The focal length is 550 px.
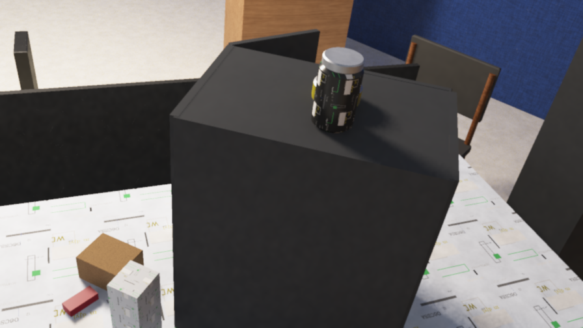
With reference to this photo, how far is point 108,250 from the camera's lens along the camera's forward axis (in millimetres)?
1237

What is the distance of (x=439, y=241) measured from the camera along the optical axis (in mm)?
1491

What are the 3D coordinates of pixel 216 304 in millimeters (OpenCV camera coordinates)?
(-150, 281, 1094)

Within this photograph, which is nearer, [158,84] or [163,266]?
[163,266]

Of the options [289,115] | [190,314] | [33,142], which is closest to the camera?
[289,115]

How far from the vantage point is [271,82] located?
0.978m

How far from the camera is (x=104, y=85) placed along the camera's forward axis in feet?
5.415

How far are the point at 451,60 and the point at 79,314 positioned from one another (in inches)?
73.21

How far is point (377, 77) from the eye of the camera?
104.2cm

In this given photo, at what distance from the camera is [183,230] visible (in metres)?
0.994

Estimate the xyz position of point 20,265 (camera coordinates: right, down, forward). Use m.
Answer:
(-0.627, 0.234, 1.263)

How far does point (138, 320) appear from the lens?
103.3cm

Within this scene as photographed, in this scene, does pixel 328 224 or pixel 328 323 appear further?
pixel 328 323

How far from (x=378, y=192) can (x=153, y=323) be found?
56.0 centimetres

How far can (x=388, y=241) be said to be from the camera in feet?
2.943

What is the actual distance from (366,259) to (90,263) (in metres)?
0.634

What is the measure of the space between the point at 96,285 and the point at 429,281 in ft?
2.621

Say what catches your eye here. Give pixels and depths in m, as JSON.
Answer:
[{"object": "block", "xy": [80, 300], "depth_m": 1.179}, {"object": "box", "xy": [106, 259], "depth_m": 1.215}, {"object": "jar", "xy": [338, 90], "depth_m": 0.816}]
